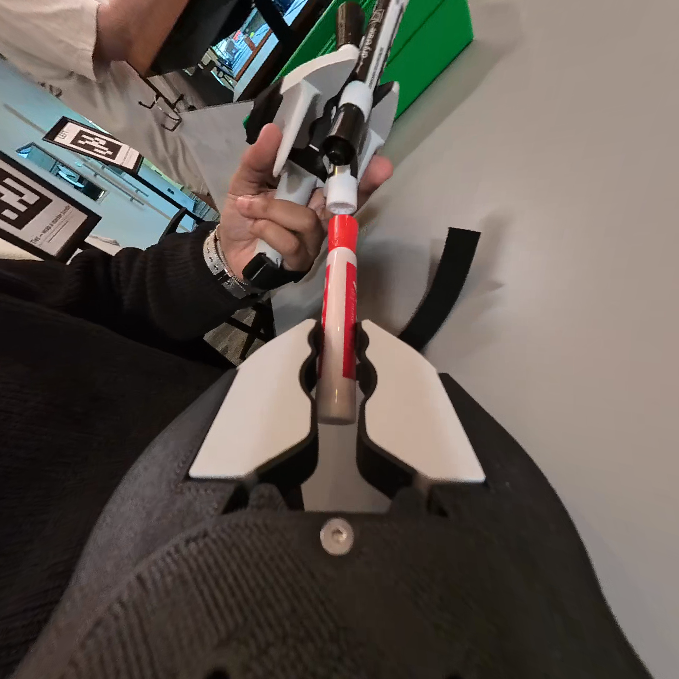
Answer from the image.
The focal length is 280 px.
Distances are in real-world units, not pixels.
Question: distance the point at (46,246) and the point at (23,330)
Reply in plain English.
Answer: Looks like 611 mm.

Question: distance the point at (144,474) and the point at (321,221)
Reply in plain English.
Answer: Looks like 208 mm.

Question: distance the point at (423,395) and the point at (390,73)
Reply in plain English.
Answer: Looks like 384 mm.

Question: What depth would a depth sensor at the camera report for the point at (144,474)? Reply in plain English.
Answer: Its depth is about 64 mm.

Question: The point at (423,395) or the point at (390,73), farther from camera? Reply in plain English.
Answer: The point at (390,73) is the more distant one.

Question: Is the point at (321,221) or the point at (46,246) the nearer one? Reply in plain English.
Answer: Closer: the point at (321,221)

